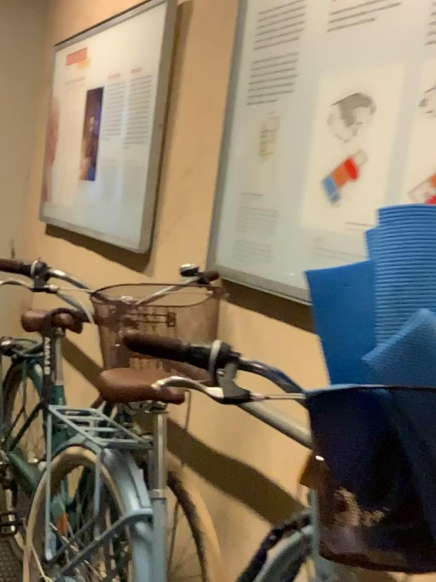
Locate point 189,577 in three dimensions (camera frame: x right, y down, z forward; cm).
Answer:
(-7, 73, 240)

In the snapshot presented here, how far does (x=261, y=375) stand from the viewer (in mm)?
2381

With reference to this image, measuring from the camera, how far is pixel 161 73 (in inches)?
136

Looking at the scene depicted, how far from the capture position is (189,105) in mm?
3204

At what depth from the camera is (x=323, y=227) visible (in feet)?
7.27

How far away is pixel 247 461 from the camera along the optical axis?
243 centimetres

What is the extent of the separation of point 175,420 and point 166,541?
1.49ft

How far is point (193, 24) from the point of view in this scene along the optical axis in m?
3.25

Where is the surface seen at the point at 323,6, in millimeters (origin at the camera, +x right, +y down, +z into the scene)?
(244, -657, 2289)

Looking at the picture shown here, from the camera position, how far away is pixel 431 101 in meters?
1.84

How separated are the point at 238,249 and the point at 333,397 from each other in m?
1.42

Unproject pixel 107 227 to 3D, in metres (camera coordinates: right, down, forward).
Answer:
(-0.45, -0.26, 3.91)

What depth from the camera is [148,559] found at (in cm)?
201

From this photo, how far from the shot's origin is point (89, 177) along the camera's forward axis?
426cm
